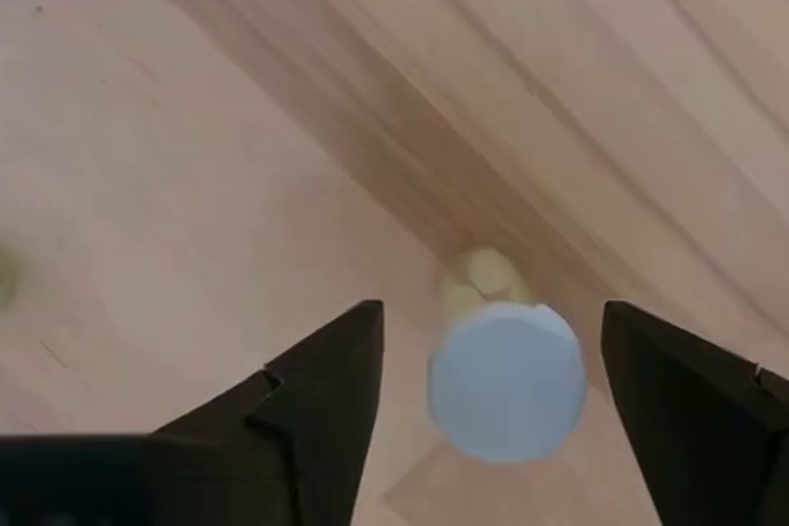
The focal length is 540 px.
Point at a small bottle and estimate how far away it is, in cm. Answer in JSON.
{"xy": [503, 373], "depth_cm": 8.8}
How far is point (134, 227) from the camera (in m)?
0.146
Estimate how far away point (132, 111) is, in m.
0.141
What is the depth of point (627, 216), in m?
0.145
